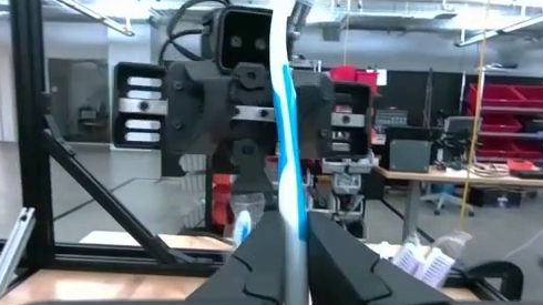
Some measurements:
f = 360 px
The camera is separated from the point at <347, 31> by 462 cm.
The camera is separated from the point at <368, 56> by 472 cm.
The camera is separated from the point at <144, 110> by 24 cm.
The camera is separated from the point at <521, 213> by 405 cm.
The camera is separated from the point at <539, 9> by 460 cm.
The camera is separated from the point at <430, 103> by 477 cm.
